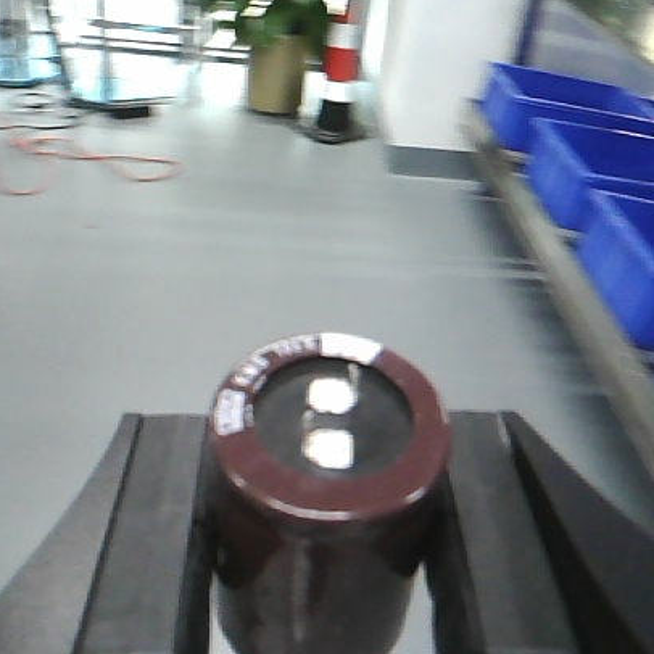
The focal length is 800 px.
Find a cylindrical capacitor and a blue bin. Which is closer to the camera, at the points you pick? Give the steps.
Cylindrical capacitor: pixel (331, 437), depth ≈ 10.7 cm
Blue bin: pixel (567, 182), depth ≈ 180.3 cm
Comparison: 10.7 < 180.3
Answer: cylindrical capacitor
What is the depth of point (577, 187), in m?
1.76
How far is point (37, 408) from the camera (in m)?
1.64
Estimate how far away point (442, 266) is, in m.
2.28
